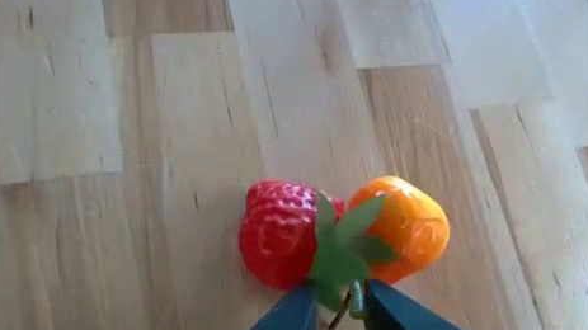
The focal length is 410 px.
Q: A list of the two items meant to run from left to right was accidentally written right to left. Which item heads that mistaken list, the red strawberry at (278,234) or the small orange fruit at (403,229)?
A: The small orange fruit.
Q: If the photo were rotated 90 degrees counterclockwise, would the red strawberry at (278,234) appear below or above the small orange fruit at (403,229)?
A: Below.
